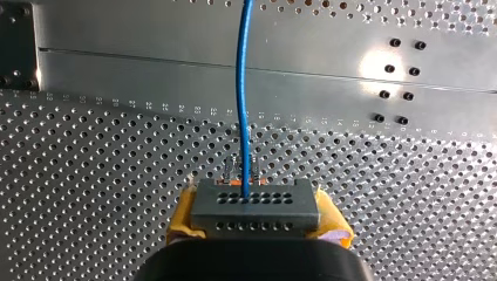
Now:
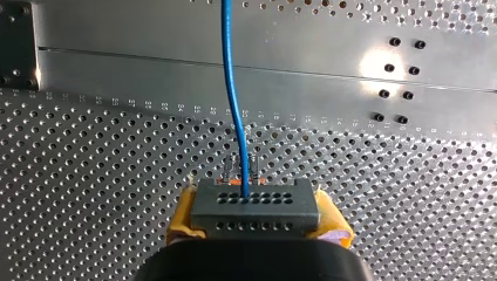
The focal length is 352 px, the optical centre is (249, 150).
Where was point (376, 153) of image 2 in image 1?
[377, 154]
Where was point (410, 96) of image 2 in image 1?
[411, 97]
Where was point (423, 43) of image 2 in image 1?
[424, 44]
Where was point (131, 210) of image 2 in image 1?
[132, 210]
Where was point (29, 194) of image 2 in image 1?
[30, 195]
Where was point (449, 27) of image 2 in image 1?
[449, 28]
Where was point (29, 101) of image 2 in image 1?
[30, 102]
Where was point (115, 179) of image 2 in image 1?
[115, 180]
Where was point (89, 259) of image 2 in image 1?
[90, 260]
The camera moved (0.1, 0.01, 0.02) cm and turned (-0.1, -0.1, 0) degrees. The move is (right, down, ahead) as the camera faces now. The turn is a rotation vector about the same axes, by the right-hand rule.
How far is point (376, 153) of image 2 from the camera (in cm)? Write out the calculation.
Match in image 1: (377, 154)
Lens distortion: small
With the camera's turn undone = (377, 154) rotated by (0.1, 0.1, 0) degrees = (378, 153)
Disparity in x = 378 - 376 = 2 px, too small to triangulate
Estimated depth ≈ 45.7 cm
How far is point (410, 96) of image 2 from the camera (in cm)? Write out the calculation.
Match in image 1: (411, 97)
Lens distortion: small
With the camera's turn undone = (411, 97) rotated by (0.1, 0.1, 0) degrees = (412, 96)
Disparity in x = 412 - 410 = 2 px, too small to triangulate
Estimated depth ≈ 43.1 cm
